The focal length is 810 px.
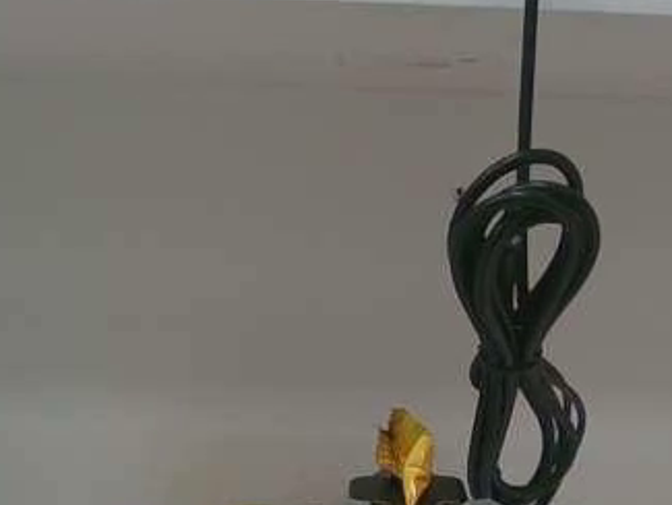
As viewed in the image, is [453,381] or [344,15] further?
[453,381]

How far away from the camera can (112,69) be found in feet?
1.403

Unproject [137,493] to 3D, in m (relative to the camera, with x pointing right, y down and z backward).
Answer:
(-0.123, 0.150, -0.499)

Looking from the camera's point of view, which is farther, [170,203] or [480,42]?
[170,203]

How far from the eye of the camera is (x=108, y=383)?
1.616 feet

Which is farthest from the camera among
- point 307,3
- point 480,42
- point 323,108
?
point 323,108

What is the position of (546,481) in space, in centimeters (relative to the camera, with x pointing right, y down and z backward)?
(7.3, 7.9, -27.3)

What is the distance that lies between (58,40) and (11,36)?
0.018m

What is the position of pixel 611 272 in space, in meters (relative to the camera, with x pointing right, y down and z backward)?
(0.166, 0.012, -0.485)

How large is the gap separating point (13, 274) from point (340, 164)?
20.4 centimetres

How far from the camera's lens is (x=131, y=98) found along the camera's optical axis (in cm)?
47.6

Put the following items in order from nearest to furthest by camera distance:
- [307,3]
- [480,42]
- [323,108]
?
1. [307,3]
2. [480,42]
3. [323,108]

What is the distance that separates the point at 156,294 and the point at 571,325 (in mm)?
252

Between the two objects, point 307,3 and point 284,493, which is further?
point 284,493

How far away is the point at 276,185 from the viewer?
0.481 metres

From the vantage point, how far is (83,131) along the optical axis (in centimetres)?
47.8

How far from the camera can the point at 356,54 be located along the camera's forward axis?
0.357 meters

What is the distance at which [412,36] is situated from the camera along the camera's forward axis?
30.5 centimetres

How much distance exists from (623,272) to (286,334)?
0.207 m

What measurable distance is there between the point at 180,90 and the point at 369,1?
249mm

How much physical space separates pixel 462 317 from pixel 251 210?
0.142m

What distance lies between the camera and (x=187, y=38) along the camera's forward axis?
328mm

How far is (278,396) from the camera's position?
0.493 metres
